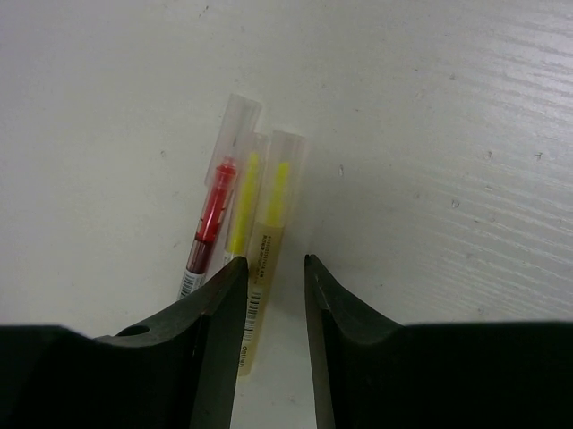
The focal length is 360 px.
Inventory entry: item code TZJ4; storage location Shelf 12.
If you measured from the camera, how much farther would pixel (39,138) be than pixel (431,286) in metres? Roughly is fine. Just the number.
0.07
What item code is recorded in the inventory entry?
The item code is TZJ4.
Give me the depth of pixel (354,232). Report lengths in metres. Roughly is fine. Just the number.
0.14
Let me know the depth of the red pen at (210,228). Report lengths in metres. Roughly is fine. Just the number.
0.16
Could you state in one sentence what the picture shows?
The picture shows a black two-fingered gripper near three slender, tube-like objects, one partly red and two yellowish, lying on a pale surface.
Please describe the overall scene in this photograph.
Three slender tube-like objects with translucent upper ends lie side by side on a pale, smooth surface. One has a red section, while the other two are yellowish, and dark printed markings are visible on them. Two black gripper fingers extend into view from the bottom of the image.
